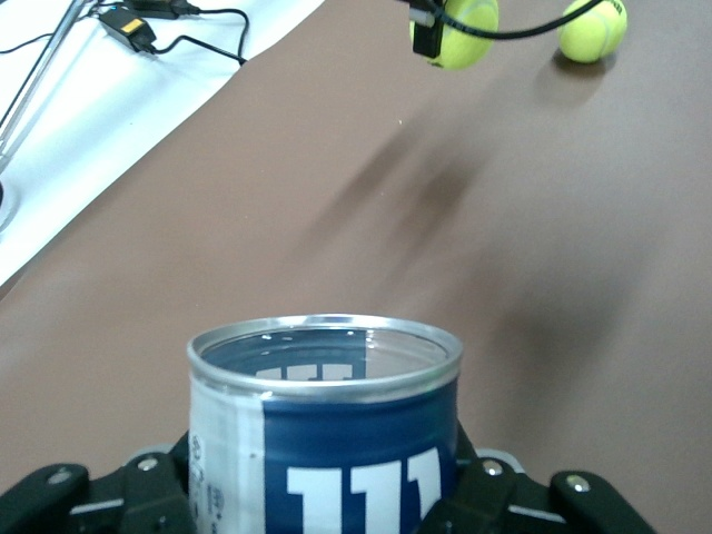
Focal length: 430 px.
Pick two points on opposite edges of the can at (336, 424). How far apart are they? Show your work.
True size ~ 6.5 cm
Edges: (190, 424), (456, 424)
Size in the image = 456 - 190 = 266 px
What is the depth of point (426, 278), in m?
0.406
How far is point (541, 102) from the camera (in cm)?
48.7
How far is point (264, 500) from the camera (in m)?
0.088
